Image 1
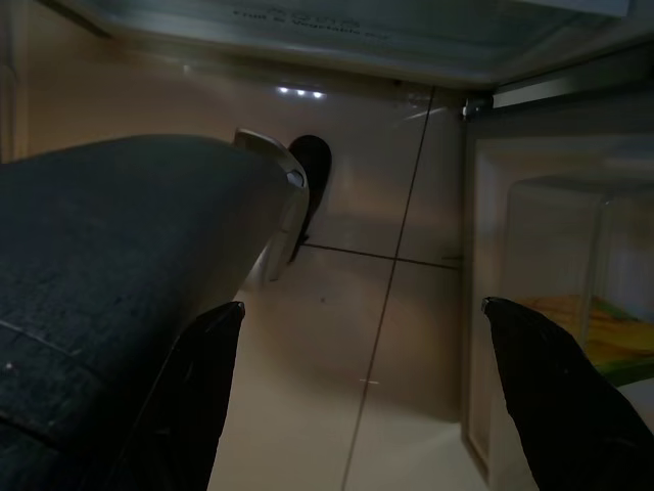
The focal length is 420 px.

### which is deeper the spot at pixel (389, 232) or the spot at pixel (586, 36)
The spot at pixel (389, 232)

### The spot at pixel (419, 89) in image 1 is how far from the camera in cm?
Roughly 55.4 cm

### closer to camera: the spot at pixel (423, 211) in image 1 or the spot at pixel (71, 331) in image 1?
The spot at pixel (71, 331) in image 1

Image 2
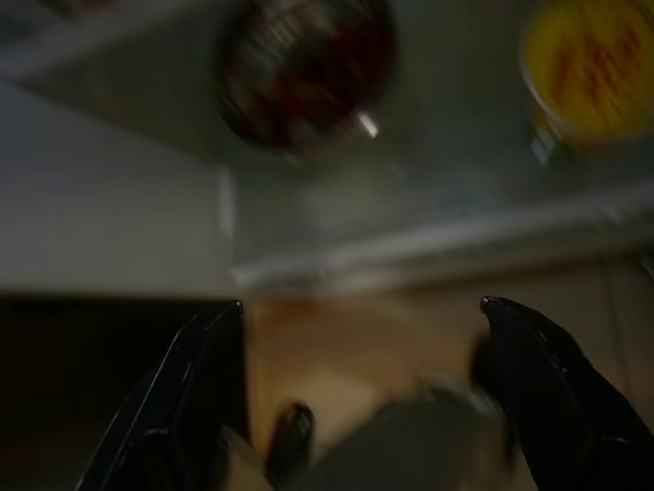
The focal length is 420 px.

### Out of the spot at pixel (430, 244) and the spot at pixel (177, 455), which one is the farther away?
The spot at pixel (430, 244)

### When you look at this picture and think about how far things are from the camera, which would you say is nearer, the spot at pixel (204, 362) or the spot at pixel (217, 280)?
The spot at pixel (204, 362)

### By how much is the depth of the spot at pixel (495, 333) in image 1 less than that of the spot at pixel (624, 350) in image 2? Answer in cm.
40.7 cm

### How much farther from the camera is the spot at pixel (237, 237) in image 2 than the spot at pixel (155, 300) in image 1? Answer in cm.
38.4 cm

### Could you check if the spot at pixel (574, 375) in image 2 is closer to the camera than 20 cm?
Yes

